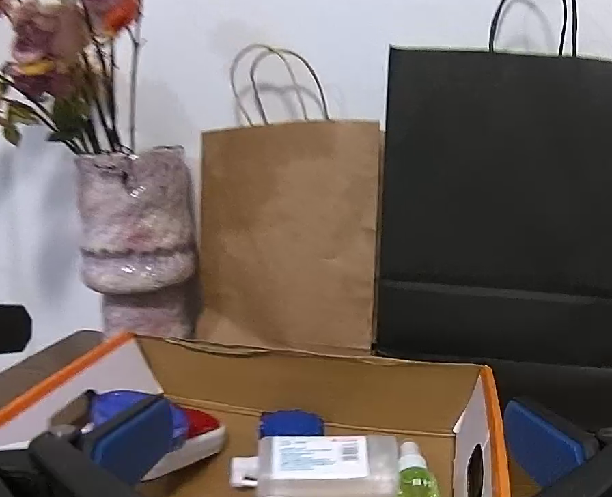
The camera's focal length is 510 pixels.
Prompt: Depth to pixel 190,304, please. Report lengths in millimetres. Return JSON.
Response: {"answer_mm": 586}

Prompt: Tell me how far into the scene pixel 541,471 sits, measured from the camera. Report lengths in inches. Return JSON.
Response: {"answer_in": 3.9}

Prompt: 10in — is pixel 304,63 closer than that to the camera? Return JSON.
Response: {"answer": false}

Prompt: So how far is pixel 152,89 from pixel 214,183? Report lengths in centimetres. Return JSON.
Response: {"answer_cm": 16.3}

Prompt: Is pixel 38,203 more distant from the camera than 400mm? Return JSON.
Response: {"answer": true}

